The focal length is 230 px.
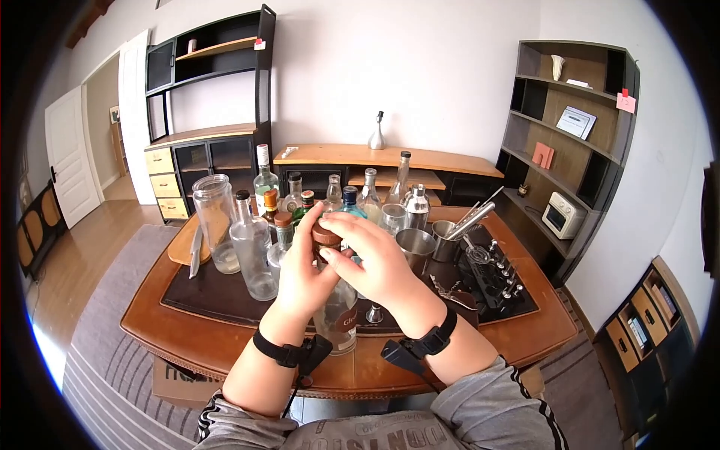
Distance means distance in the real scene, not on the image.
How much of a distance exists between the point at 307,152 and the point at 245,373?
158.8 centimetres

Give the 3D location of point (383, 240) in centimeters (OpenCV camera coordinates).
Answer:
(1.6, 2.4, 25.9)

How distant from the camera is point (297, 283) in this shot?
0.254 meters

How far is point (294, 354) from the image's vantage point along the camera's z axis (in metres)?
0.255

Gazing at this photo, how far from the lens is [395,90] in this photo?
1652mm

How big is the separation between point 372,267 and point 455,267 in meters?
0.515

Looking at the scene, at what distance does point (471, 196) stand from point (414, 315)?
1.726m

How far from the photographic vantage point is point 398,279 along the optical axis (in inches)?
10.22

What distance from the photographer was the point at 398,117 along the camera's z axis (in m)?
1.881

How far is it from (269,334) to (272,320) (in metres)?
0.020

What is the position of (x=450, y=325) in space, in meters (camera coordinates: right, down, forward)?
(0.111, 0.146, 0.277)

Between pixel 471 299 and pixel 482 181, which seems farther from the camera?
pixel 482 181

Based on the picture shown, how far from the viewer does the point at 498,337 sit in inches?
18.02

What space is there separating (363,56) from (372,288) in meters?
1.671

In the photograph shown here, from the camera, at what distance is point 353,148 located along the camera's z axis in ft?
5.782

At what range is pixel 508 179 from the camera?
6.559 ft

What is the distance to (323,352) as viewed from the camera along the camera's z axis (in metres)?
0.300

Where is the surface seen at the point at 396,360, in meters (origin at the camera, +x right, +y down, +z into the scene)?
(0.038, 0.194, 0.272)

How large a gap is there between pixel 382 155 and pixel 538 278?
4.838 feet
